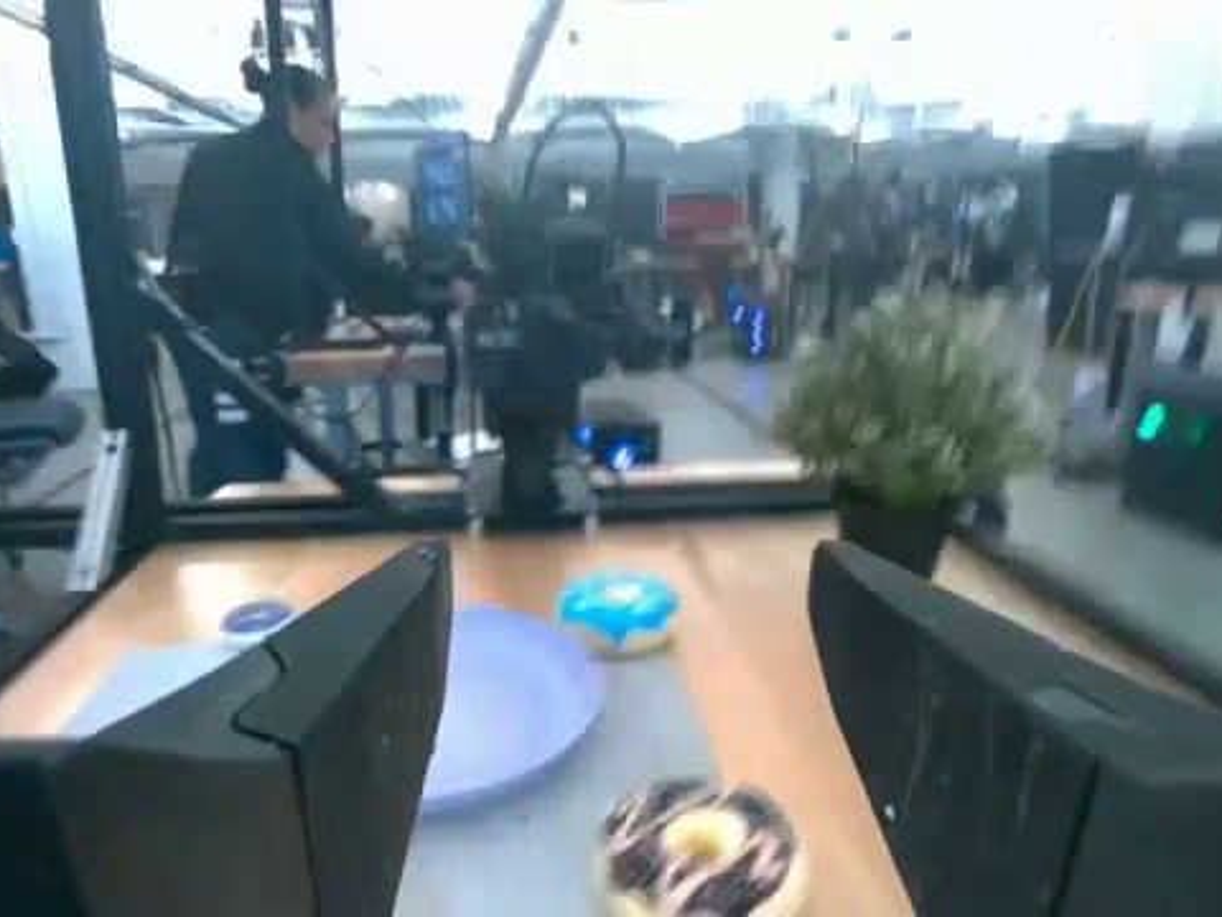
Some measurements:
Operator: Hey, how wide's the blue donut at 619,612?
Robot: 7.9 centimeters
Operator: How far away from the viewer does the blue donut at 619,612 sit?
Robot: 54.8 centimeters
